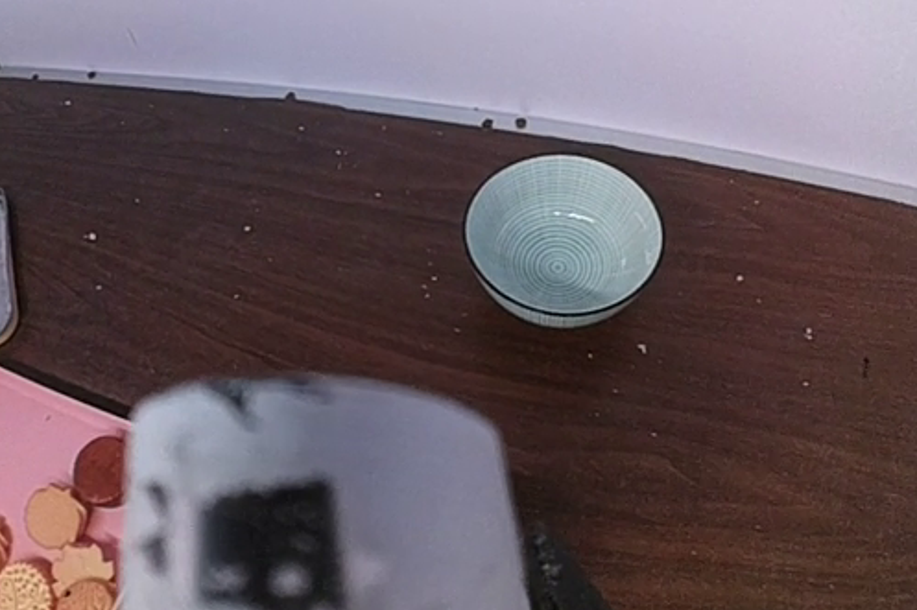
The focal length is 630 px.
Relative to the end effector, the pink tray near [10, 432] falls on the left.
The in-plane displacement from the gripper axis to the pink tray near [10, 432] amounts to 27.2 centimeters to the left and 18.8 centimeters down.
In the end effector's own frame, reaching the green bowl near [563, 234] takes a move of 9.4 centimeters to the right, 7.3 centimeters down and 27.7 centimeters forward.
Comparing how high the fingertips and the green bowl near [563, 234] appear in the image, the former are lower.
